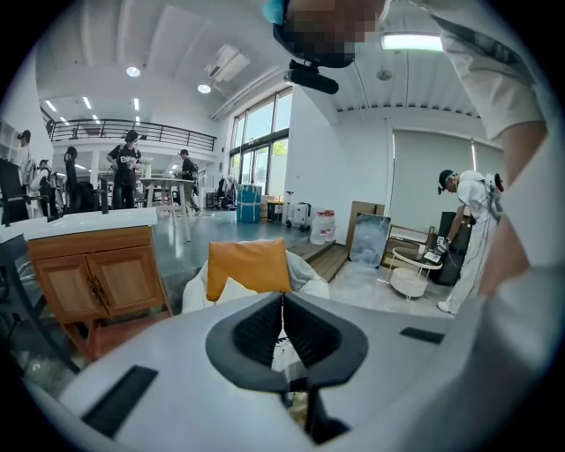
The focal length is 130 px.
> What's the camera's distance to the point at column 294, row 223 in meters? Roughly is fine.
The camera is 2.9m from the point at column 294, row 223.
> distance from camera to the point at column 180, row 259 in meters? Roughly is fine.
I'd say 1.0m.
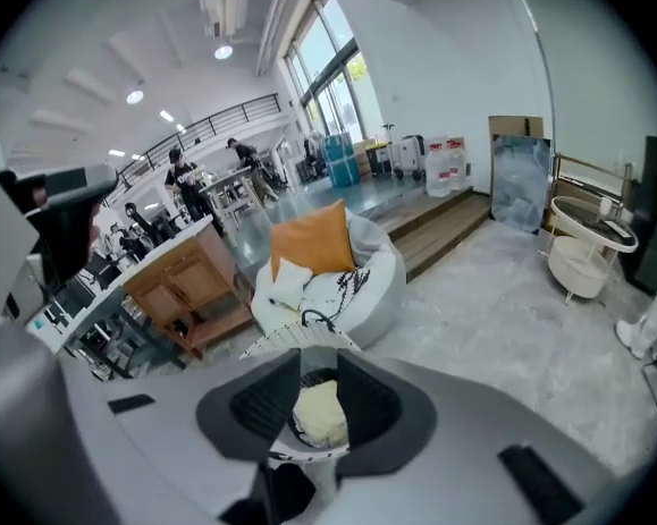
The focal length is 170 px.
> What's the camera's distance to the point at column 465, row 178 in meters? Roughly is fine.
The camera is 1.6m from the point at column 465, row 178.
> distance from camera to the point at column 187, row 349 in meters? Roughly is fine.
I'd say 0.9m.
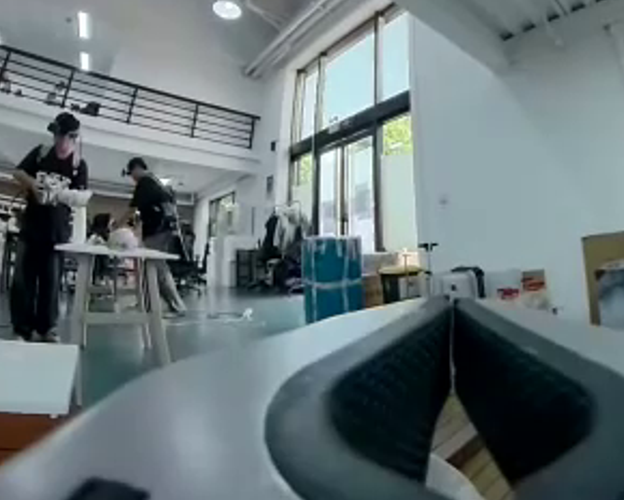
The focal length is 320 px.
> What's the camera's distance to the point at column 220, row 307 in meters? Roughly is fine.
The camera is 4.9m from the point at column 220, row 307.
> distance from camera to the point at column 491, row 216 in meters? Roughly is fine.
I'd say 2.7m.
